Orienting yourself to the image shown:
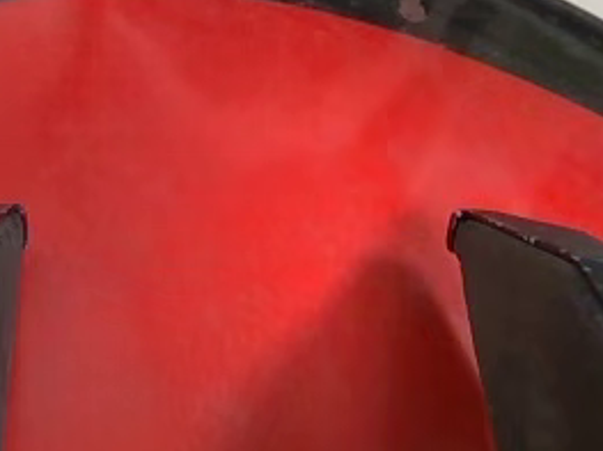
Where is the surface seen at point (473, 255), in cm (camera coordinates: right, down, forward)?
(2.0, 0.3, 11.2)

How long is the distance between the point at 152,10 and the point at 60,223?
0.04 meters

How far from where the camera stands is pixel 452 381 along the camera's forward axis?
0.370ft

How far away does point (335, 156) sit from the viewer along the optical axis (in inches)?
5.09

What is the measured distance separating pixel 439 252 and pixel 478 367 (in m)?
0.02

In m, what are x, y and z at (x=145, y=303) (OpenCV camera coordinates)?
(-0.019, 0.009, 0.109)

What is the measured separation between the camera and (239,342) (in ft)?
0.36

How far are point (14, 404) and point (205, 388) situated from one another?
21mm

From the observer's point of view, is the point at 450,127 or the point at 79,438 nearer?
the point at 79,438

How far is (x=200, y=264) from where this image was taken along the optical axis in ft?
0.37

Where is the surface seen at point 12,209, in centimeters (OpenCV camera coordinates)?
(-3.4, -0.2, 10.5)

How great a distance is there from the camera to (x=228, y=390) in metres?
0.10

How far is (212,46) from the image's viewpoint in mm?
133

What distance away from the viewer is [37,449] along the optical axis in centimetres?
9.6

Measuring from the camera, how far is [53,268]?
0.355 feet

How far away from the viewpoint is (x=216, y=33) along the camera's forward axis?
13.4cm

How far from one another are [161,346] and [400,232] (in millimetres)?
37
